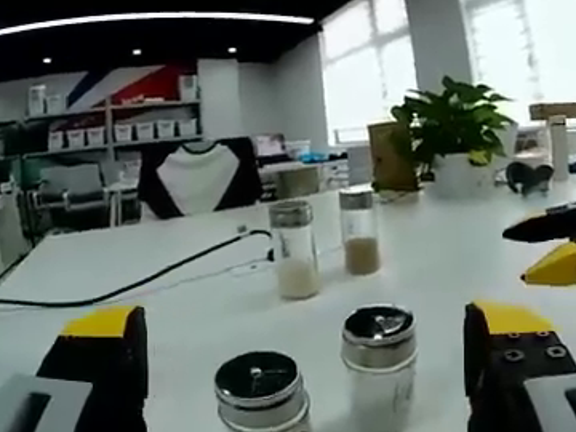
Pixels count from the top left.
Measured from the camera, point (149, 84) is 471 centimetres away.
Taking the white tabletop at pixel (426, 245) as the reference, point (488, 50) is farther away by 152 centimetres.
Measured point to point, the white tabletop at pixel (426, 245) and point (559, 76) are 219 centimetres apart.
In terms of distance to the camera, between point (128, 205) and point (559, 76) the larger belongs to point (128, 205).
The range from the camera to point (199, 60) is 488 centimetres.
